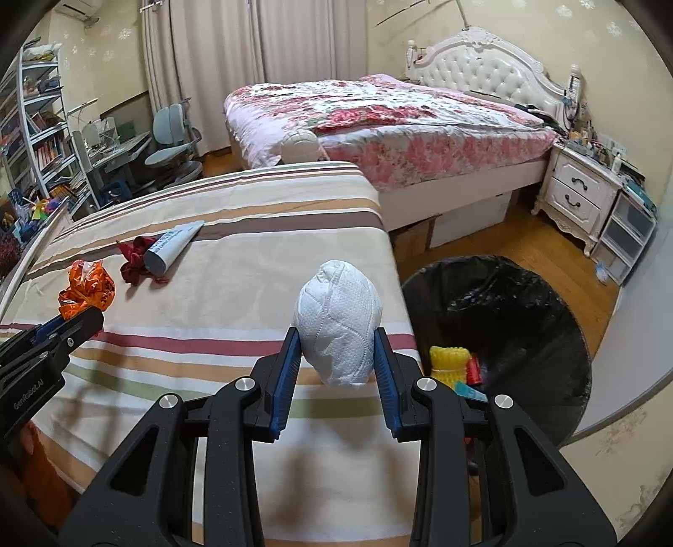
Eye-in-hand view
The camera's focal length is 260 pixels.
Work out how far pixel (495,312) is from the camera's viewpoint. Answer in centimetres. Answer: Along the camera's viewing axis, pixel (495,312) is 30.9cm out.
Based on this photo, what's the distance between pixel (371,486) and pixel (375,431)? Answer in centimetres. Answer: The segment joining pixel (371,486) and pixel (375,431) has a length of 3.3cm.
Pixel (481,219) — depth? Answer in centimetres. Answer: In this image, the depth of pixel (481,219) is roughly 120.1cm.
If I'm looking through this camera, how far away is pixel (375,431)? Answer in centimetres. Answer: Along the camera's viewing axis, pixel (375,431) is 12.3cm out.
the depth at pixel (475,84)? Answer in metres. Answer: The range from the camera to pixel (475,84) is 1.571m.
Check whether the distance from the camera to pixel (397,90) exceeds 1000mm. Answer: Yep.
